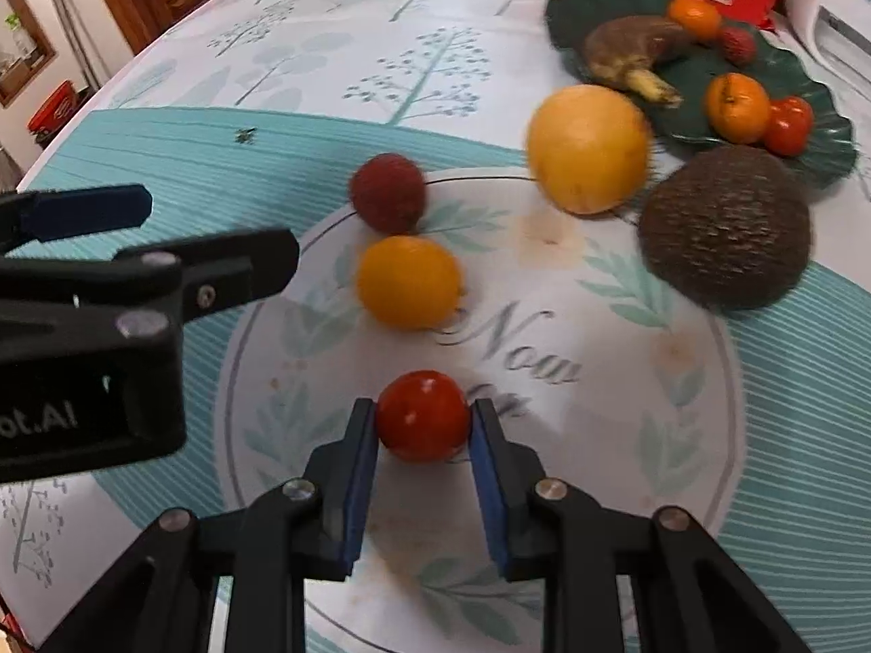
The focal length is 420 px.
In this photo, the way the avocado must go, left or right, to reach the red tomato @ (422, 416) is left.
Left/right direction to push the orange @ (407, 278) to the avocado: right.
The orange @ (407, 278) is the target; the vertical direction the red tomato @ (422, 416) needs to travel in the image is up.
The way the avocado must go, vertically in the frame, to land at the red tomato @ (422, 416) is down.
